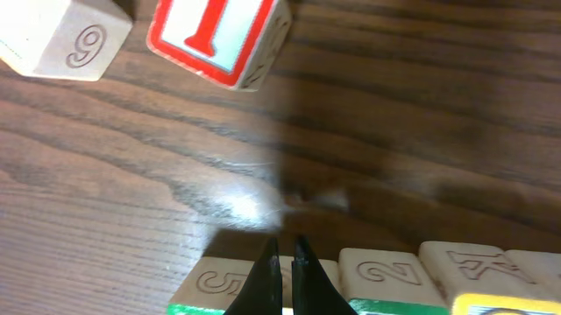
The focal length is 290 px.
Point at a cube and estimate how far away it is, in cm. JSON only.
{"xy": [387, 283], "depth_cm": 9.2}
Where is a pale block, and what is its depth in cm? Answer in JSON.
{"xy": [63, 35], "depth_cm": 8.7}
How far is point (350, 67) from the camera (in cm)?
10.2
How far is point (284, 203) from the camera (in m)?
0.116
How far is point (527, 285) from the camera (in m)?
0.085
